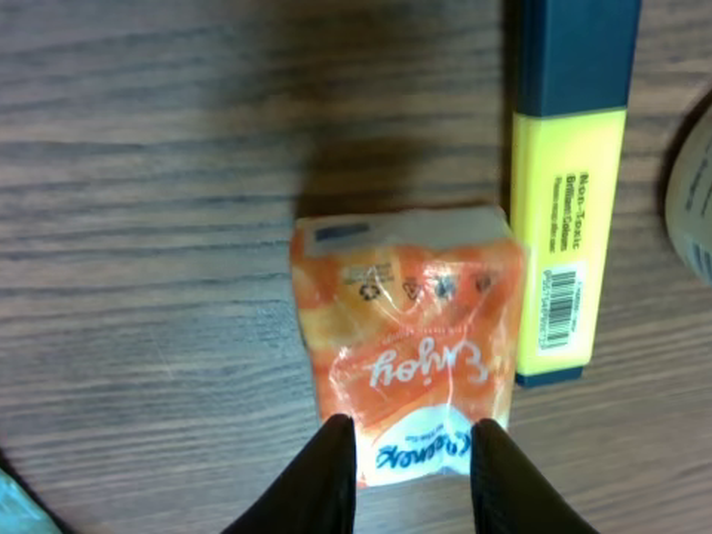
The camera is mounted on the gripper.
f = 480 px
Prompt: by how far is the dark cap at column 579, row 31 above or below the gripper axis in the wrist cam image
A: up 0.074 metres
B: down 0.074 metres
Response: A

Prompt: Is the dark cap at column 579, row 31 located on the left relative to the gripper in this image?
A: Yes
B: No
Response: B

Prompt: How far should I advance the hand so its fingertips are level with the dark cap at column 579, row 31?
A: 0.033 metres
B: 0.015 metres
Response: A

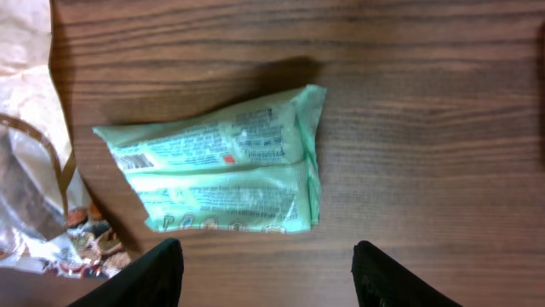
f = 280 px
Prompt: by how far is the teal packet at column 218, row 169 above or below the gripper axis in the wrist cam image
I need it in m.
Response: up 0.005 metres

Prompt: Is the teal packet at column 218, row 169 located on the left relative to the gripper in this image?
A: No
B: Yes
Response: B

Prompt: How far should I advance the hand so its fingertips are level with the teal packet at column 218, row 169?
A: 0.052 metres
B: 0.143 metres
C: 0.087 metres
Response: A

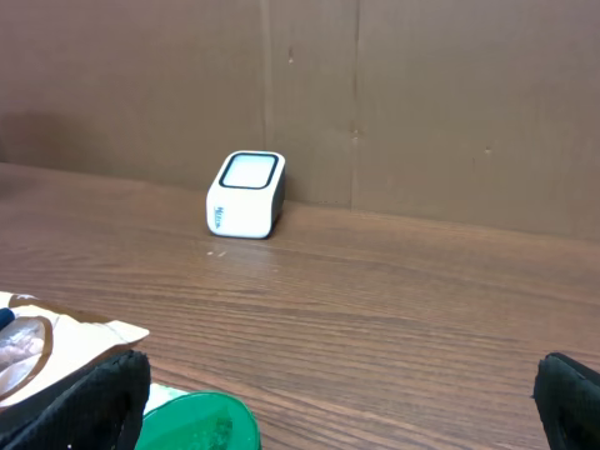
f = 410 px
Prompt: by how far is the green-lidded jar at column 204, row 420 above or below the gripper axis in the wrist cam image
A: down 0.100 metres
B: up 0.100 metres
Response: A

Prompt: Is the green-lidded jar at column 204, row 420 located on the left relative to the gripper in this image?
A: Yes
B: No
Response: A

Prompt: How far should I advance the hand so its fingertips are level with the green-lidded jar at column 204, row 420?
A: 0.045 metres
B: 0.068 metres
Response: B

